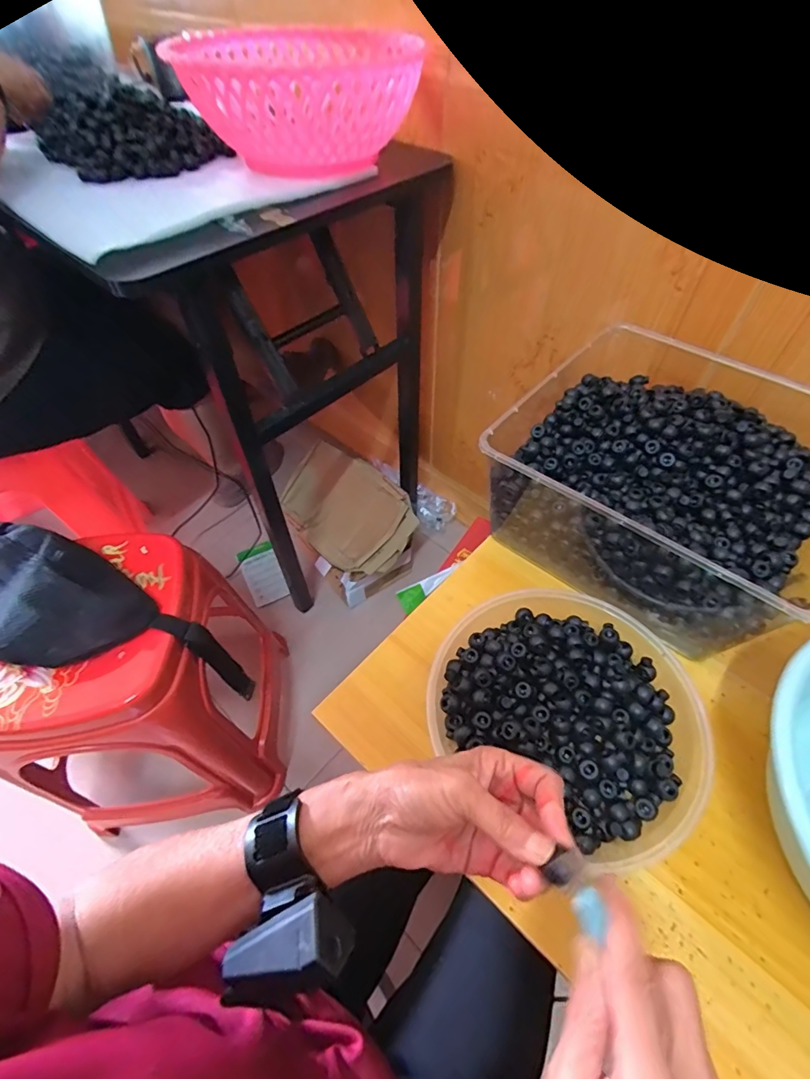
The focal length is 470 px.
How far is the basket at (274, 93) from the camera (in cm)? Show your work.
Endpoints: (156, 54), (425, 54)
Actual span ≈ 34.3 cm
Apparent span = 425 - 156 = 269 px
Depth = focal length × actual span / apparent span = 470 × 34.3 / 269 = 59.9 cm
